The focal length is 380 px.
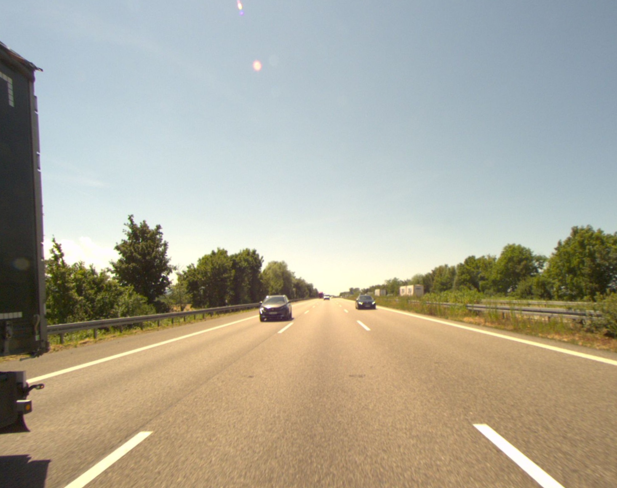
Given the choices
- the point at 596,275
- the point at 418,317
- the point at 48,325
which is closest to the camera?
the point at 48,325

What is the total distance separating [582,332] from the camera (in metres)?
12.3

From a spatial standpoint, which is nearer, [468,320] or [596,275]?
[468,320]

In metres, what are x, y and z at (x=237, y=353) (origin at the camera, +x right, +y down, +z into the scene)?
(-2.12, 3.25, 11.11)

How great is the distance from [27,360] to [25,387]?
1.30 ft

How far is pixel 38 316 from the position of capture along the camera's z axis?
161 inches

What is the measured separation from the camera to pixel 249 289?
210 ft

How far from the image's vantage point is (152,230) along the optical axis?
34.2 m

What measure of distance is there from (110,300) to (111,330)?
164 inches

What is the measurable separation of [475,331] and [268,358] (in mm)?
8945

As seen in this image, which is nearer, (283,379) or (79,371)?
(283,379)

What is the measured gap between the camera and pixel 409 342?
12.1m

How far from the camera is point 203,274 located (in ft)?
149

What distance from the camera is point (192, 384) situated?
7216 millimetres

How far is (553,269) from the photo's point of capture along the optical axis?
50.6m

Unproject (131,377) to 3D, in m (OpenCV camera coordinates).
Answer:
(-3.85, 2.92, 8.19)

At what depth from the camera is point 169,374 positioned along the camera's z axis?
27.0 ft

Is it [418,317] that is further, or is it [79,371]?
[418,317]

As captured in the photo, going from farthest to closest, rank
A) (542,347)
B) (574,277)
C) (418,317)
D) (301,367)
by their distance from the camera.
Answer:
(574,277) > (418,317) > (542,347) > (301,367)

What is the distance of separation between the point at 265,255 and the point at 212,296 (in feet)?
80.8

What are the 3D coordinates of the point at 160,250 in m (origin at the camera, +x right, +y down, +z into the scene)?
(-11.94, 0.74, 31.84)

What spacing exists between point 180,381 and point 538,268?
70.9 meters

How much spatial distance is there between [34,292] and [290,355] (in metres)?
7.07
